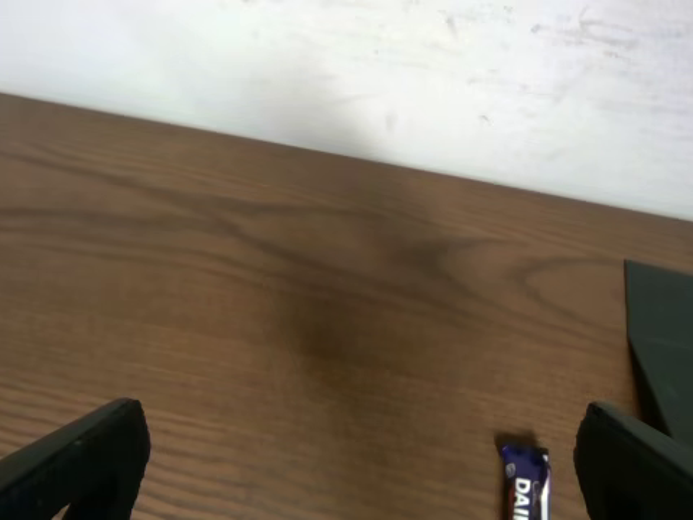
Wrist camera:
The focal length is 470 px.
[request] Pick the nearer of point <127, 390> and point <84, 240>. Answer in a sentence.
[reply] Comparing point <127, 390> with point <84, 240>, the nearer to the camera is point <127, 390>.
[request] Say whether point <397, 230> is located less than 7 inches from the camera that shot this.
[reply] Nope.
[request] Say the depth of point <340, 295>. Answer in a sentence.
[reply] The distance between the lens and point <340, 295> is 16 inches.
